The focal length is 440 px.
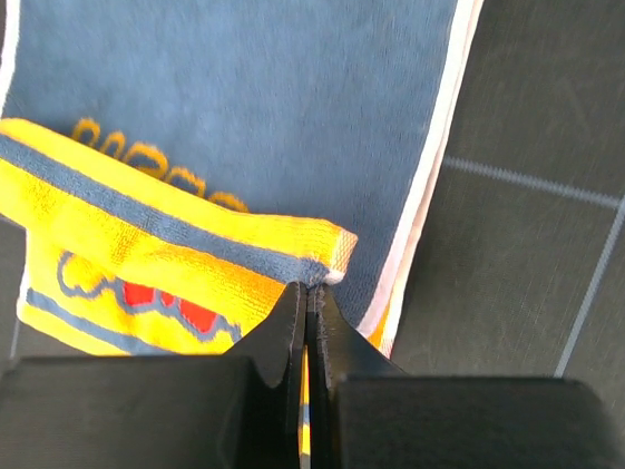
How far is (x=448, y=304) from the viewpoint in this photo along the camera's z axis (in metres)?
0.196

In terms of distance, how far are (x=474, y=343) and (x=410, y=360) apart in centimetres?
3.0

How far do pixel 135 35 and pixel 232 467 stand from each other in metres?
0.270

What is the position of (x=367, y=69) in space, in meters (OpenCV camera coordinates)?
(0.026, -0.077, 0.205)

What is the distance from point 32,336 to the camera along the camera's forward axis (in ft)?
0.978

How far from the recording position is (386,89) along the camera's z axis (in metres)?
0.201

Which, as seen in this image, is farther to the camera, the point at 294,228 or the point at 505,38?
the point at 505,38

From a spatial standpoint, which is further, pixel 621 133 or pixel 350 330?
pixel 621 133

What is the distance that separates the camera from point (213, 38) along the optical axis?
23.4cm

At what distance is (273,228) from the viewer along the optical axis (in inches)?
6.83

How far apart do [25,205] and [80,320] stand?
8.1 cm

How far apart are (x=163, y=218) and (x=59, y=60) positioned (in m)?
0.135

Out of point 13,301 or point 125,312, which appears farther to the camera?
point 13,301

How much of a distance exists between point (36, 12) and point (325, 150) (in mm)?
203

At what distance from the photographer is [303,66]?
21.6cm

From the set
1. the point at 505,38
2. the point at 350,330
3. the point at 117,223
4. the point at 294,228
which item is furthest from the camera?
the point at 117,223

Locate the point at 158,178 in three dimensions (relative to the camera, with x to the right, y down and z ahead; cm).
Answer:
(-8.4, -3.1, 24.1)

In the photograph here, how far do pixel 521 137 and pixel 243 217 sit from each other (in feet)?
0.406

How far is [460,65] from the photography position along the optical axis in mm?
190

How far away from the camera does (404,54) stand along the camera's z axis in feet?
0.648

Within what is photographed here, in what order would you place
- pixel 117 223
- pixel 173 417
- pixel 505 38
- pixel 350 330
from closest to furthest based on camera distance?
pixel 173 417
pixel 350 330
pixel 505 38
pixel 117 223

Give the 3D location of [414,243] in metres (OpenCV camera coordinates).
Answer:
(0.047, 0.004, 0.200)

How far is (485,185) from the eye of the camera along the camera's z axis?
0.620 ft
